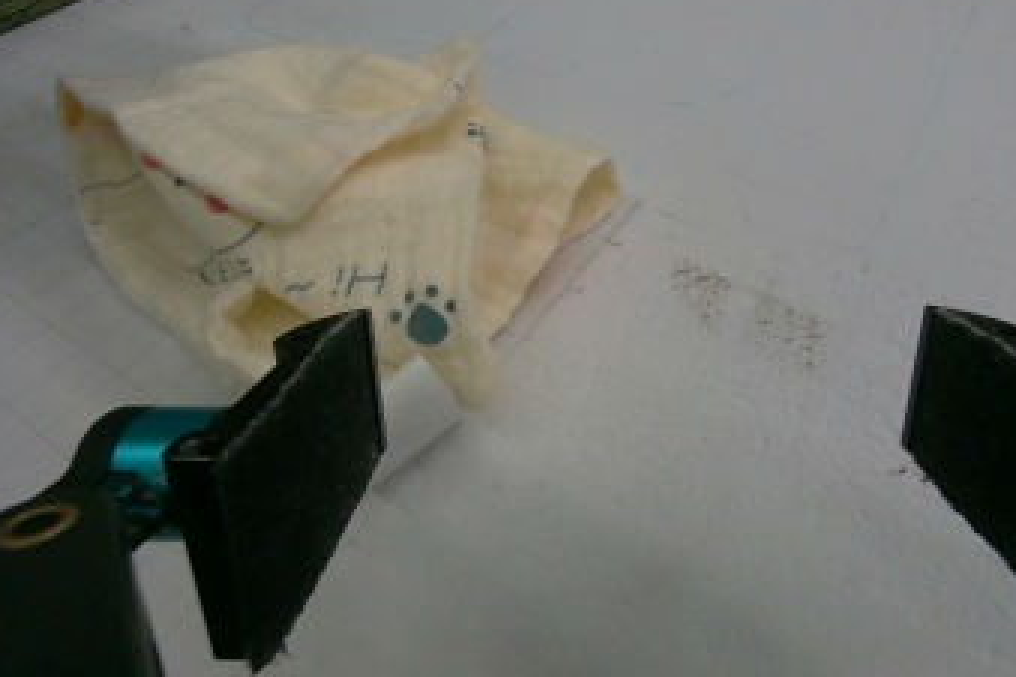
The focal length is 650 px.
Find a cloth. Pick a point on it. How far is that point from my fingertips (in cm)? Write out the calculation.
Where the fingertips would meet: at (626, 354), depth ≈ 11.2 cm
Cloth: at (307, 181), depth ≈ 17.5 cm
Ahead = object depth − fingertip depth = 17.5 − 11.2 = 6.3 cm
Right of the fingertips ≈ -8.1 cm
Down from the fingertips ≈ -4.3 cm
Distance = √(ahead² + right² + down²) = √(6.3² + (-8.1)² + (-4.3)²) = 11.1 cm
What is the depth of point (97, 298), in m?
0.214
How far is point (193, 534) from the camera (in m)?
0.064
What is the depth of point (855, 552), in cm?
14.3
